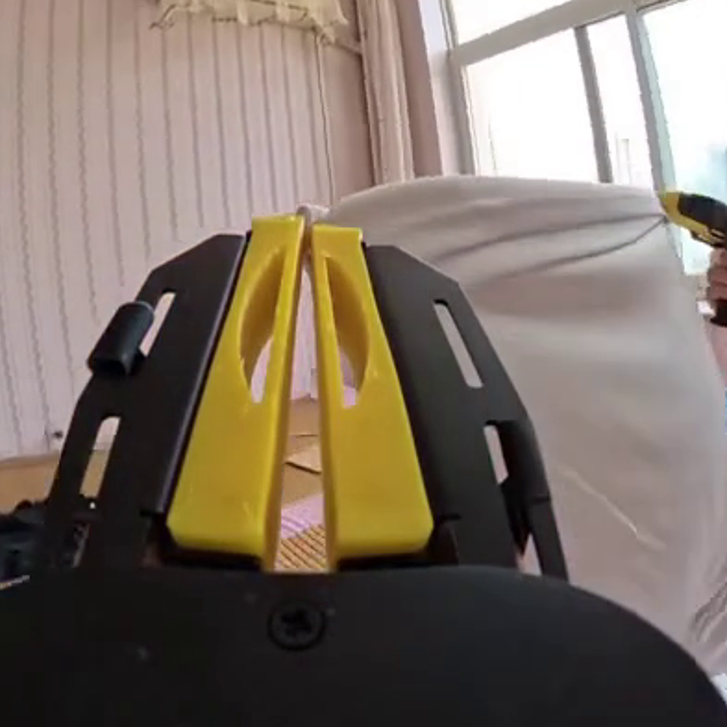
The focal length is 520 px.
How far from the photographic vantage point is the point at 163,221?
7.603 feet

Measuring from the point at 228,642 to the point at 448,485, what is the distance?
0.037 meters

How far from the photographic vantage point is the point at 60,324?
2.100 meters

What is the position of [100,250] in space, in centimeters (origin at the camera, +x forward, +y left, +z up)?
(215.5, 120.2, 46.8)

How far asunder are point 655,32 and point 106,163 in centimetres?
279.9

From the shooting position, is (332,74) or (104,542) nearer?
(104,542)

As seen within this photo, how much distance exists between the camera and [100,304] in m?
2.199

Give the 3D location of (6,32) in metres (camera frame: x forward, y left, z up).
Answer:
(1.621, 1.595, 1.364)

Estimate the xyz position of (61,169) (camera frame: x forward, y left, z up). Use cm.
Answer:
(195.6, 135.0, 80.1)

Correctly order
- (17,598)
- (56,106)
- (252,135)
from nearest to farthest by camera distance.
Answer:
1. (17,598)
2. (56,106)
3. (252,135)

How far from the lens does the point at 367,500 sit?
7.4 cm

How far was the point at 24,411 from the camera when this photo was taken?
6.735 ft

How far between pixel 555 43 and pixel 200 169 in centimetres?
210.7

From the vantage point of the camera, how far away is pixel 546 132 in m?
2.647

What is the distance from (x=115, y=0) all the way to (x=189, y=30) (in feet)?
1.374

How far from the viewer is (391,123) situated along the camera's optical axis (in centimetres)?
285.1

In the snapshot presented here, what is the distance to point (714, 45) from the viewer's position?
182.1 cm

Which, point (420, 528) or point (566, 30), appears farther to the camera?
point (566, 30)

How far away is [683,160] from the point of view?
2.114 m

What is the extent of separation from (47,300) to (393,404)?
2.420 m

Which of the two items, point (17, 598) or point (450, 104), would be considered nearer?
point (17, 598)

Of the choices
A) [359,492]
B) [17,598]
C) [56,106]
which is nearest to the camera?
[17,598]

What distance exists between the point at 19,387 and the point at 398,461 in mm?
2463
